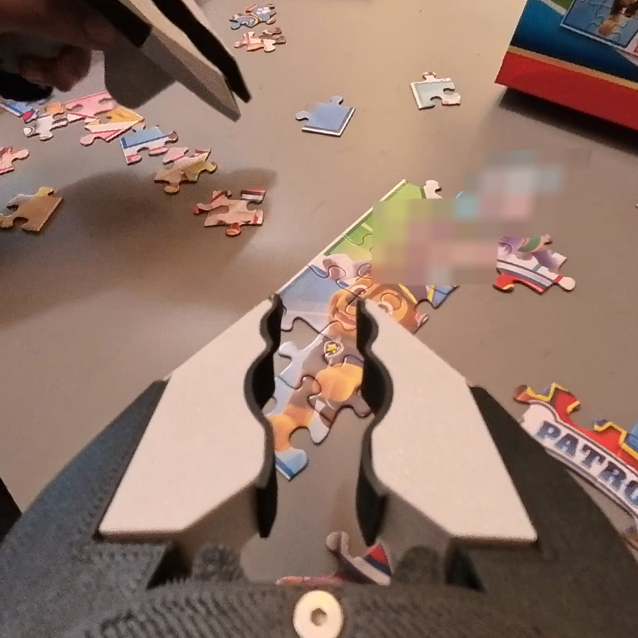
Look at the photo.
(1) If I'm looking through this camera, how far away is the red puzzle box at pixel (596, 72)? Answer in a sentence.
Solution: I'd say 10.9 in.
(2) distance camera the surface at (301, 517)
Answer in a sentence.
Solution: It's roughly 6.8 in from the lens.
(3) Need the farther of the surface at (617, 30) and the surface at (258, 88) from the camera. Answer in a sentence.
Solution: I think the surface at (258, 88).
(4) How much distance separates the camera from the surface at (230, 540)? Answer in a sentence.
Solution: The camera is 2.7 in from the surface at (230, 540).
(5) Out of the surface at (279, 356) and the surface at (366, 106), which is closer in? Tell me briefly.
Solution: Looks like the surface at (279, 356).
